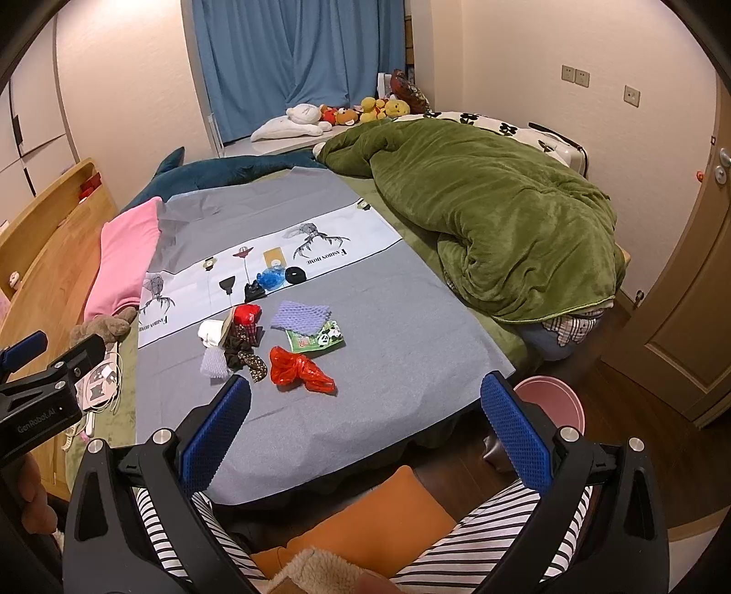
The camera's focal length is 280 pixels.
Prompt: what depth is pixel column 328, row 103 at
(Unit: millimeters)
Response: Pixel column 328, row 103 is at a depth of 1651 millimetres.

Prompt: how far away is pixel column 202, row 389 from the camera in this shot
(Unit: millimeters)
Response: As far as I can tell, pixel column 202, row 389 is 553 millimetres from the camera.

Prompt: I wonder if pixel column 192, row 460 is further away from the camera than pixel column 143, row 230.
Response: Nope.

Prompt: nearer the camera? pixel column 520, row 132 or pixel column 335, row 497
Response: Of the two, pixel column 520, row 132 and pixel column 335, row 497, the one nearest the camera is pixel column 335, row 497.

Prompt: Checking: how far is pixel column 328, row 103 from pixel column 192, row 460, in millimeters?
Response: The direct distance between pixel column 328, row 103 and pixel column 192, row 460 works out to 2171 millimetres.

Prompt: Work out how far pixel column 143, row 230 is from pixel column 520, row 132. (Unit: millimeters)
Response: The Euclidean distance from pixel column 143, row 230 to pixel column 520, row 132 measures 1750 millimetres.

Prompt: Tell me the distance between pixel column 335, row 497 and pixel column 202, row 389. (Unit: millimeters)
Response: As the crow flies, pixel column 335, row 497 to pixel column 202, row 389 is 497 millimetres.

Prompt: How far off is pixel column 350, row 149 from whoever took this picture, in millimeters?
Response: The distance between the lens and pixel column 350, row 149 is 1173 millimetres.

